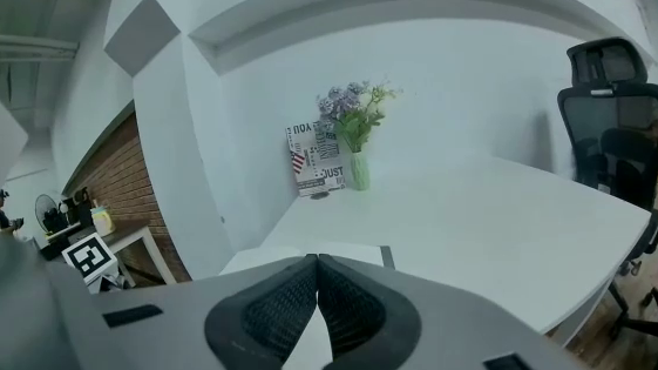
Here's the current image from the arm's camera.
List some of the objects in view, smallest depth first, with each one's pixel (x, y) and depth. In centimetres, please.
purple flower bouquet: [352, 112], 46.5 cm
green vase: [359, 167], 55.0 cm
newspaper print board: [316, 157], 62.3 cm

